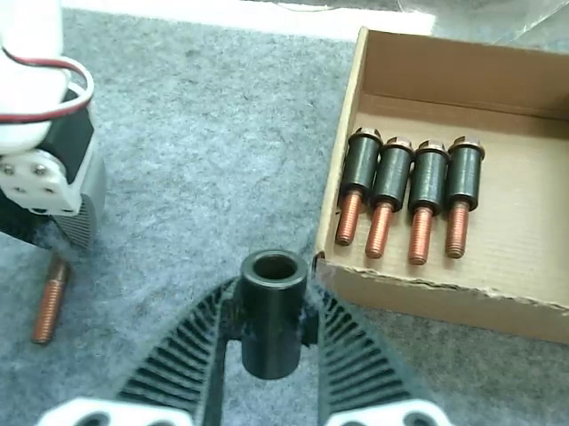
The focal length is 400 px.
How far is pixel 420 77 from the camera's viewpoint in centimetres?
25.8

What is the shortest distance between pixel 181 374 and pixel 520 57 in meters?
0.247

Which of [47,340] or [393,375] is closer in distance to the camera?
[393,375]

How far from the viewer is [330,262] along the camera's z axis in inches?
6.47

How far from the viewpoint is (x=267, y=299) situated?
4.32 inches

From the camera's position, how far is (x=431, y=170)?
223 mm

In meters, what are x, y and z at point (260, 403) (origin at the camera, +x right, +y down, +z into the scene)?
(-0.015, 0.085, 0.180)

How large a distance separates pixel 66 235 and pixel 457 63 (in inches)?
9.41

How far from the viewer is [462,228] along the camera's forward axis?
21.2cm

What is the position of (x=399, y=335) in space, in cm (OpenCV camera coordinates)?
(5.1, 5.9, 19.5)

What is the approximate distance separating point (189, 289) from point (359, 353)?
13.3cm

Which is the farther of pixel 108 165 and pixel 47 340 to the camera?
pixel 108 165

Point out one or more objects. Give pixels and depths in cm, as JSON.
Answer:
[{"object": "black sleeve", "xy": [273, 311], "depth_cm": 11.2}, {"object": "bolt", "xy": [49, 297], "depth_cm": 19.9}]

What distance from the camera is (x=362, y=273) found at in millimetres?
163

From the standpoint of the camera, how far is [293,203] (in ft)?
0.767

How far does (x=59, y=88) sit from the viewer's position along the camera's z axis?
143 mm

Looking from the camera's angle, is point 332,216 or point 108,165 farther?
point 108,165
